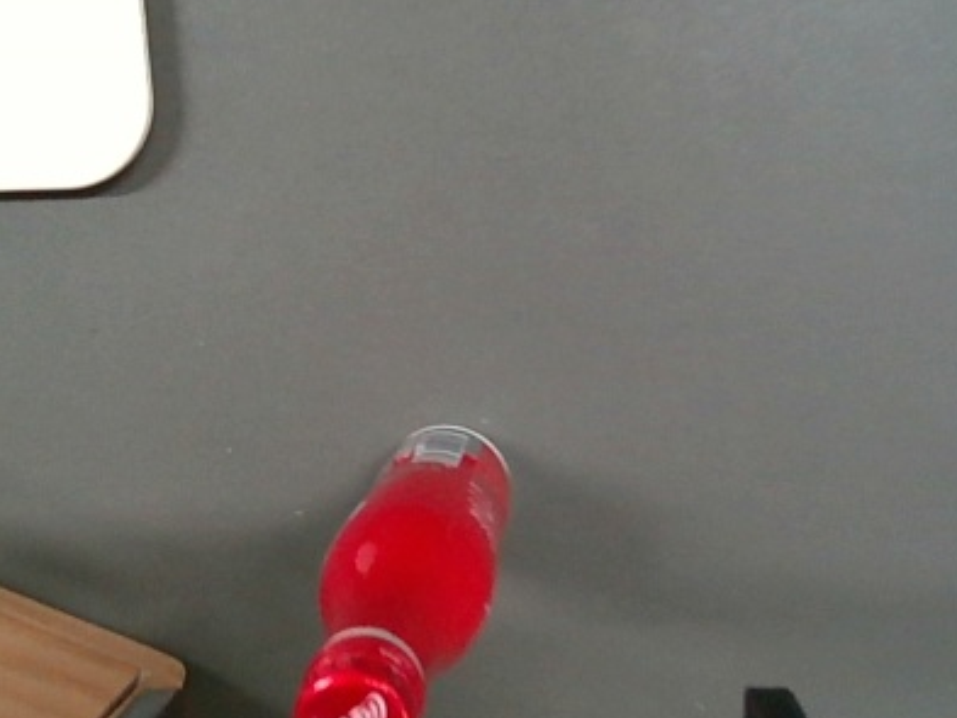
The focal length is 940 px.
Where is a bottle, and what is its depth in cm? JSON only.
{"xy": [410, 568], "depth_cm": 26.2}
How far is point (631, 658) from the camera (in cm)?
40.0
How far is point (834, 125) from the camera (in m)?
0.36
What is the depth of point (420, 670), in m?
0.23
